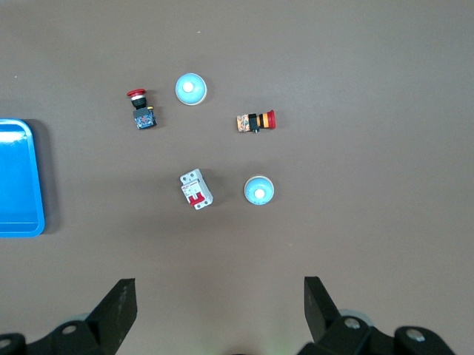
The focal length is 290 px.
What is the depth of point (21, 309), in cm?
71.0
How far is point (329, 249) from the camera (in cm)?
64.8
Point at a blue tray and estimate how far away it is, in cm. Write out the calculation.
Position in the image: (18, 221)
Opposite edges: (22, 120), (22, 237)
Span in pixels = 237 - 120 = 117 px
Real span ~ 26.5 cm
Depth = focal length * real span / span in pixels = 290 * 26.5 / 117 = 65.7 cm
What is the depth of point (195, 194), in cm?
57.0
